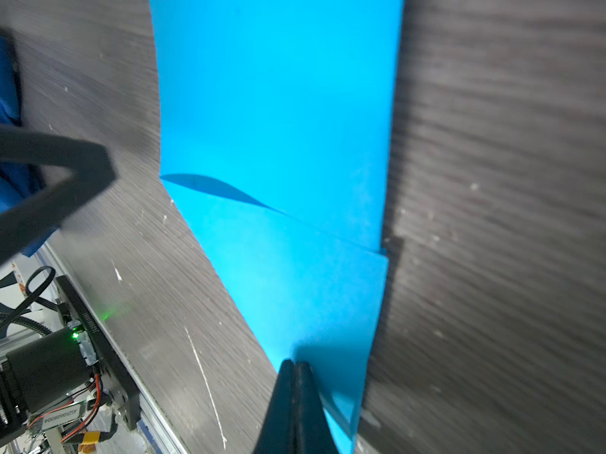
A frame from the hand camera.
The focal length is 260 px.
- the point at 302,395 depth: 74 mm
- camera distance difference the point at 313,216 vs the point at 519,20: 29 mm
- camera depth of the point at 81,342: 276 mm
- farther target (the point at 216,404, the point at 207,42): the point at 216,404
